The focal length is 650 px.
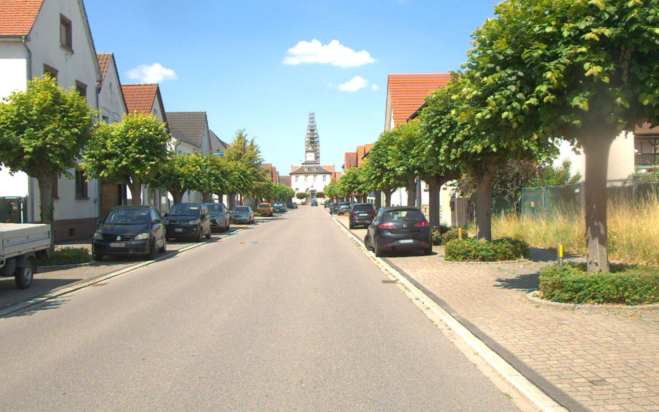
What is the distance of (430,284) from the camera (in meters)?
12.8

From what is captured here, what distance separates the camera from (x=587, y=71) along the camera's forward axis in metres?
8.86

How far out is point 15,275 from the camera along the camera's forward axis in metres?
12.6

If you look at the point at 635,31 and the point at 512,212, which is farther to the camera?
the point at 512,212

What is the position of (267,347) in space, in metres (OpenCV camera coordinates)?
(-0.66, 1.46, 7.00)

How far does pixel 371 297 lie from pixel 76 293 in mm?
5665

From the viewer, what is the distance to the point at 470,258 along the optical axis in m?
16.3

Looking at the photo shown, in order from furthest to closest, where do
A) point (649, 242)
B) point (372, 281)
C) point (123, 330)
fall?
point (649, 242) → point (372, 281) → point (123, 330)

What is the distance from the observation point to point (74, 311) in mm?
10067

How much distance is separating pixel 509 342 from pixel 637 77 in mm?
4259

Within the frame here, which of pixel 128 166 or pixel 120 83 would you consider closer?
pixel 128 166

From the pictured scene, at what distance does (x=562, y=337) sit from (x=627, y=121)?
3.70 m

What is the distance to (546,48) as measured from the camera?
356 inches

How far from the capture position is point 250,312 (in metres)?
9.40

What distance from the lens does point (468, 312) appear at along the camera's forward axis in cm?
931

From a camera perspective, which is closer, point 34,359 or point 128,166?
point 34,359

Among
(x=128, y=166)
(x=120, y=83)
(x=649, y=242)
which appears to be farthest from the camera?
(x=120, y=83)

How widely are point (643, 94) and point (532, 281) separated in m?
4.49

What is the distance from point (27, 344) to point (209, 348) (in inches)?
92.3

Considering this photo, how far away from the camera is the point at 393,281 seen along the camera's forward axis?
13.4 metres

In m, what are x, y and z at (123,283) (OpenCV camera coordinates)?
(-4.37, 1.57, 13.78)

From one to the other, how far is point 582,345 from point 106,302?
7590 millimetres

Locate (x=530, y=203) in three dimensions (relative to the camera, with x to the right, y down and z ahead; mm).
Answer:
(8506, -97, 27368)
